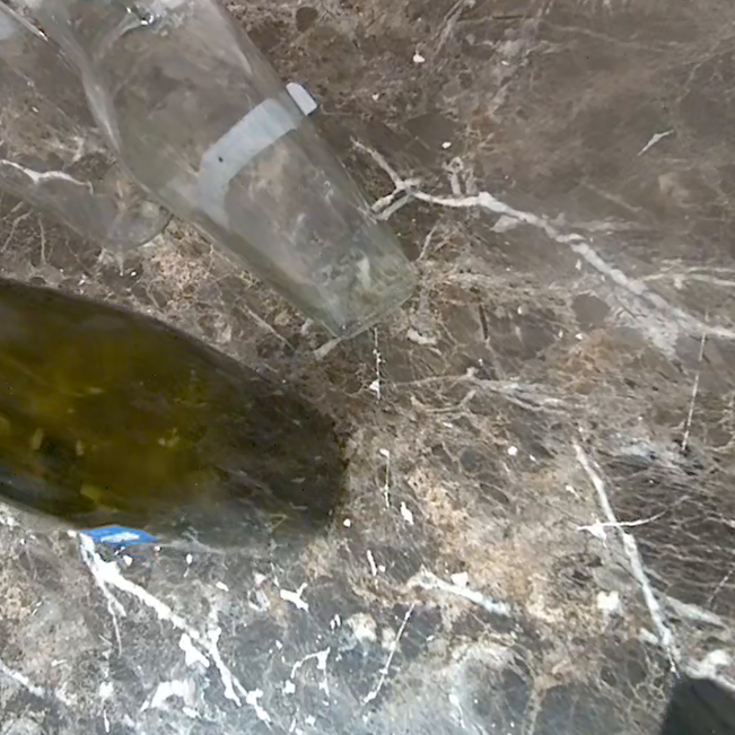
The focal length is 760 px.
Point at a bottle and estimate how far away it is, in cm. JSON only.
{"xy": [224, 150], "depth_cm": 24.4}
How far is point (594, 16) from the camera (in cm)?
39.5
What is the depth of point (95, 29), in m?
0.206
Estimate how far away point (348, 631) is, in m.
0.352
